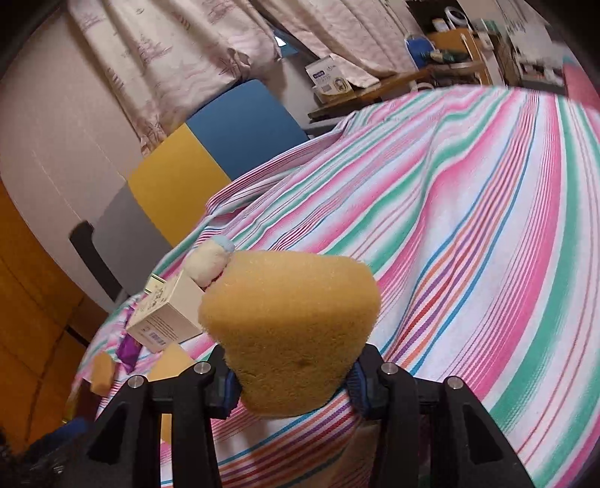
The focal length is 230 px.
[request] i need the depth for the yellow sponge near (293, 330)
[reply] 0.064 meters
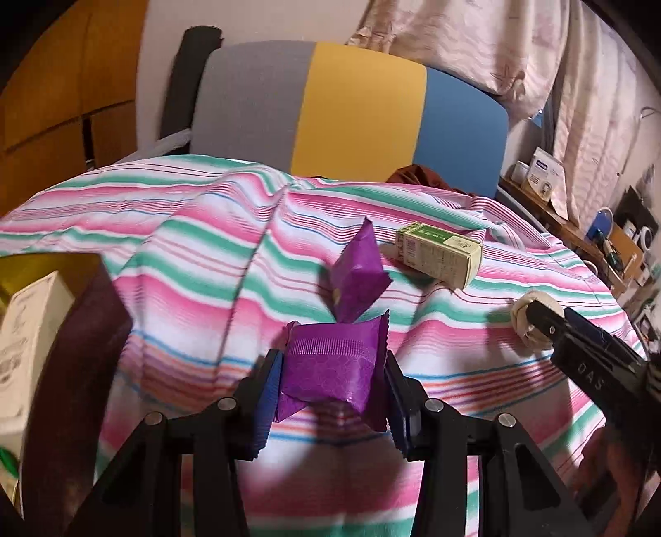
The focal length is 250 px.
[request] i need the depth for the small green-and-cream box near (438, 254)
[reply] 0.182 meters
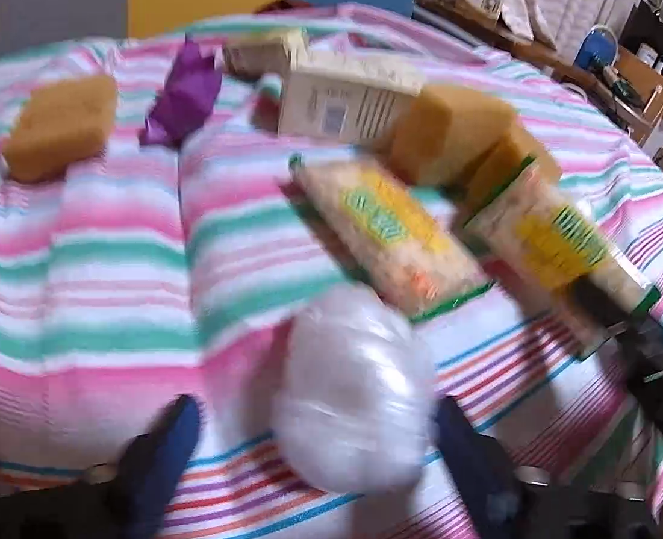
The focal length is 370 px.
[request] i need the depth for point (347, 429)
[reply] 0.096 meters
